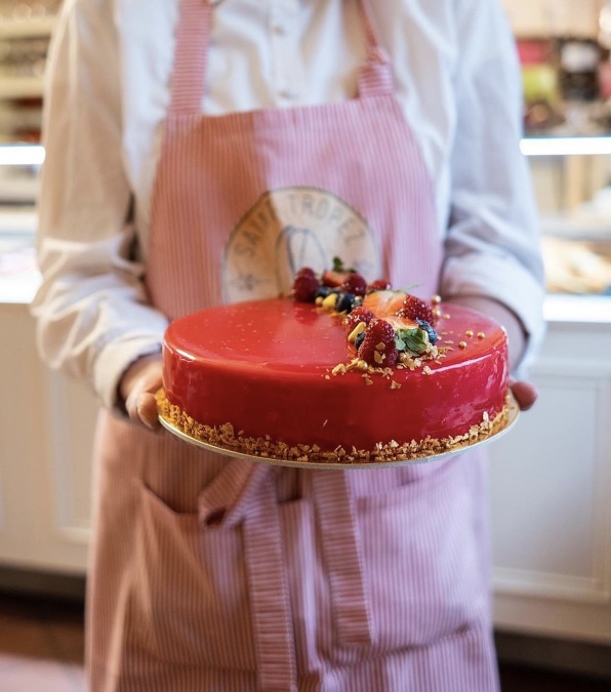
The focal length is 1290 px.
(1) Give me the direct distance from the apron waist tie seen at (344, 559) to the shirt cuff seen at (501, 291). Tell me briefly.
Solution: 25.1 cm or so.
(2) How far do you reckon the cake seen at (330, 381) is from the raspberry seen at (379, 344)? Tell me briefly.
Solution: Roughly 4.0 cm.
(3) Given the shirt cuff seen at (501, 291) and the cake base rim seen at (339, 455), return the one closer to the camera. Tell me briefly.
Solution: That would be the cake base rim.
